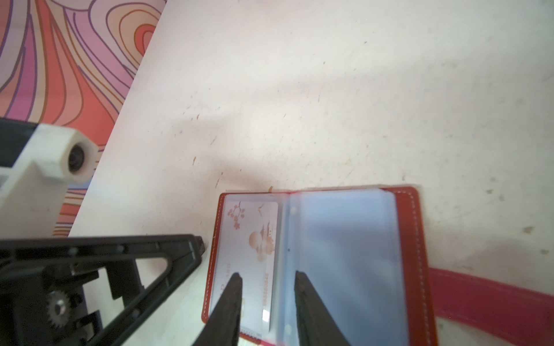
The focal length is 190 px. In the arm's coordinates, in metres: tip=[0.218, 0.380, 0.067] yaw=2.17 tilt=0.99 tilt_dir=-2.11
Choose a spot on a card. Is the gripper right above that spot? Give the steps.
Card: pixel (249, 219)
Going straight down, the gripper lands at: (304, 275)
Error right in the picture ≈ -0.042 m
Error up in the picture ≈ 0.040 m
Picture right, in the arm's axes = (cos(yaw), sin(yaw)) = (cos(2.17), sin(2.17)) = (-0.564, 0.826)
Picture up, in the arm's axes = (-sin(yaw), cos(yaw)) = (-0.826, -0.564)
Move = error right · picture right + error up · picture up = -0.042 · (-0.564, 0.826) + 0.040 · (-0.826, -0.564) = (-0.009, -0.057) m
Target = tip + move = (0.218, 0.380) + (-0.009, -0.057) = (0.209, 0.323) m
Length of the move = √((-0.009)² + (-0.057)²) = 0.058 m
Lined up (within 0.02 m)? 0.058 ≥ 0.02, so no
